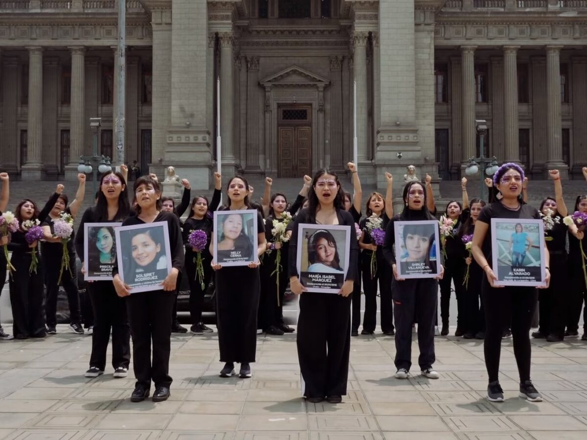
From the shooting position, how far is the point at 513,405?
7.40 m

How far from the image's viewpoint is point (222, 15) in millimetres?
38656

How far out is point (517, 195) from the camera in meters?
7.84

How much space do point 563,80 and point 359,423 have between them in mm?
44801

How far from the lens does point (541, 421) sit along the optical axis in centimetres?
677

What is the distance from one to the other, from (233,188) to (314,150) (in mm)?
34904

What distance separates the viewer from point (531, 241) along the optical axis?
7.73m

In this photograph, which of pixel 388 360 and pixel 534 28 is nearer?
pixel 388 360

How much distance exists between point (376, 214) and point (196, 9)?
28.0 meters

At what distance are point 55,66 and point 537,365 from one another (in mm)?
42456

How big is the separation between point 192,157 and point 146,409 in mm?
30472

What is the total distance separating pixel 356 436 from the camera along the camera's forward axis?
6234 mm

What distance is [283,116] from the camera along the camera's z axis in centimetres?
4406

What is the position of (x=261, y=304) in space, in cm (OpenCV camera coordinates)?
(-56, 149, 1286)

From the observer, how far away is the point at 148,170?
4350 centimetres

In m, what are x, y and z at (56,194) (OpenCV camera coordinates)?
(-3.75, -0.41, 11.56)

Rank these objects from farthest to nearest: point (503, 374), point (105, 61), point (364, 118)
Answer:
1. point (105, 61)
2. point (364, 118)
3. point (503, 374)

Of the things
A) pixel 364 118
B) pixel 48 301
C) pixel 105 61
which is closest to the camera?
pixel 48 301

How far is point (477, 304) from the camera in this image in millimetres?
12312

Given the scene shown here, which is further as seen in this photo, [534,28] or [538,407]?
[534,28]

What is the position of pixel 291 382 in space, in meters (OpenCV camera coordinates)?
(-0.03, 1.92, 8.69)

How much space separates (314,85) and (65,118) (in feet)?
52.7

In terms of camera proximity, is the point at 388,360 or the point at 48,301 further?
the point at 48,301
